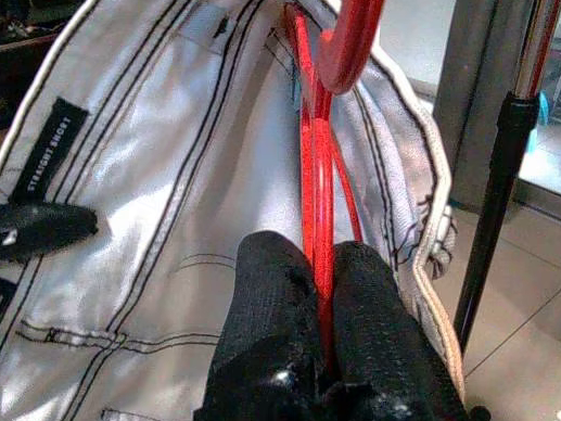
I want the depth gap: how far behind the black label seen at [48, 147] is pixel [49, 379]? Give it in m. -> 0.036 m
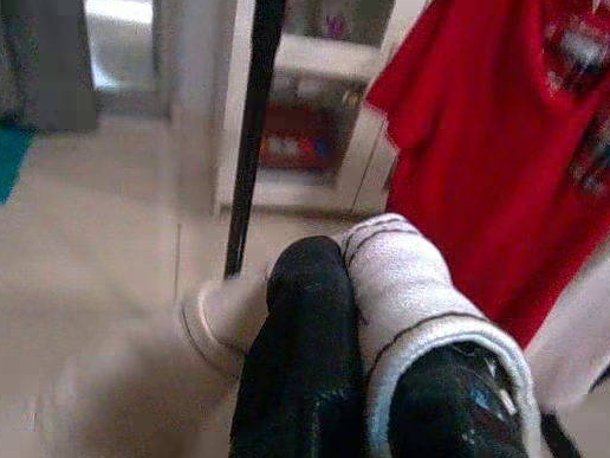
I want the depth gap: how far behind pixel [413, 278] is pixel [23, 1]? Give it in m. -> 0.939 m
